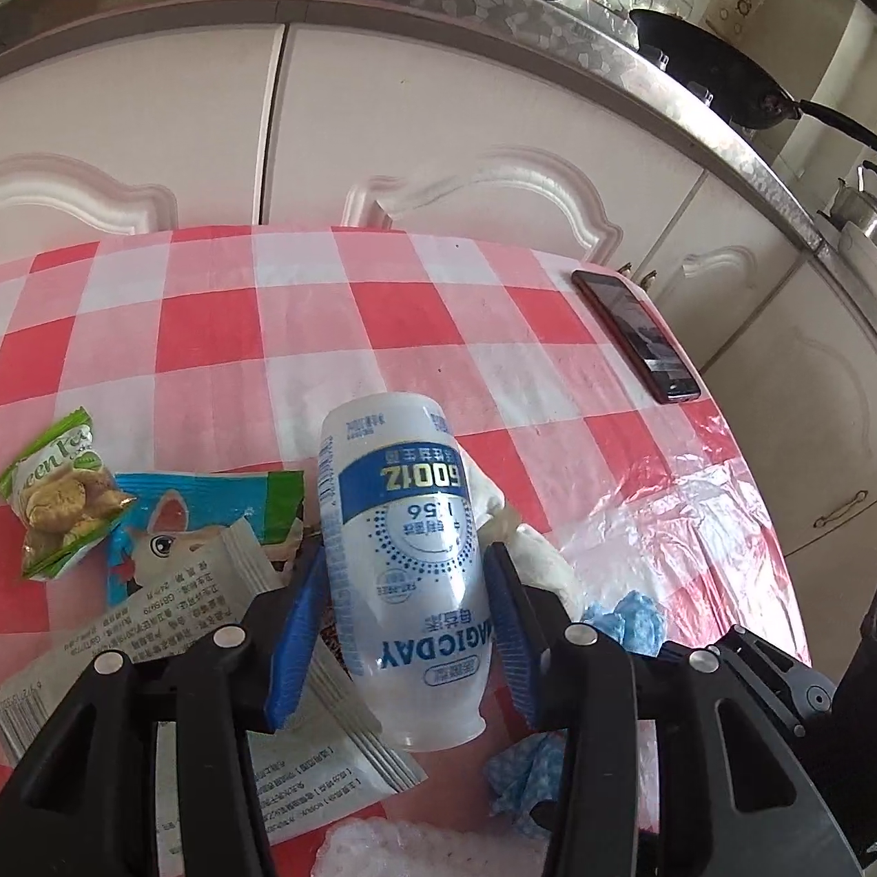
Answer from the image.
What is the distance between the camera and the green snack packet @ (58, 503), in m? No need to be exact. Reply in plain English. The z-distance from the camera to the green snack packet @ (58, 503) is 0.10 meters.
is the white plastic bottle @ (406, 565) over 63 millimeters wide nope
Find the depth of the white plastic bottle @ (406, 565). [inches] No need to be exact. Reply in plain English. The white plastic bottle @ (406, 565) sits 4 inches from the camera.
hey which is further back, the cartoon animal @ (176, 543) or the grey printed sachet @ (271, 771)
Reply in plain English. Comparing the grey printed sachet @ (271, 771) and the cartoon animal @ (176, 543), the more distant object is the cartoon animal.
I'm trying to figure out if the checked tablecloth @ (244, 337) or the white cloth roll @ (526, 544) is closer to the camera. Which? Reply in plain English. Between the white cloth roll @ (526, 544) and the checked tablecloth @ (244, 337), the nearer to the camera turns out to be the white cloth roll.
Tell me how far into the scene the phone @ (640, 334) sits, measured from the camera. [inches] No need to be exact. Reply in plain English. The z-distance from the camera to the phone @ (640, 334) is 12 inches.
